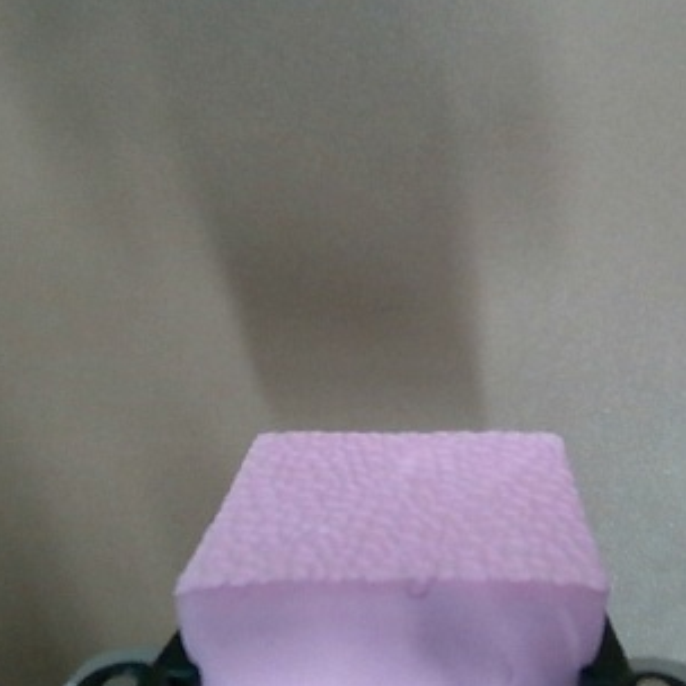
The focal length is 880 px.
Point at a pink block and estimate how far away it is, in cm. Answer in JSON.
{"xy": [393, 592], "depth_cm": 11.9}
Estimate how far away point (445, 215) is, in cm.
24.7
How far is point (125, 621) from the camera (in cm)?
27.8
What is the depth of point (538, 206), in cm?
24.6
